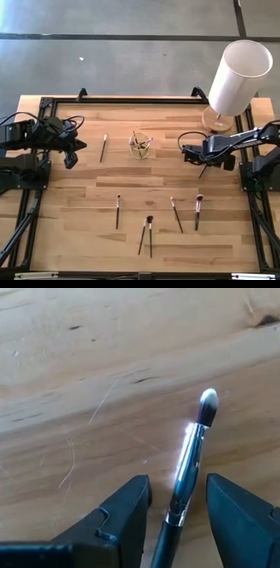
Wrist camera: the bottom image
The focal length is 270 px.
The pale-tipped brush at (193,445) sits 1.8 cm from the gripper's fingertips.
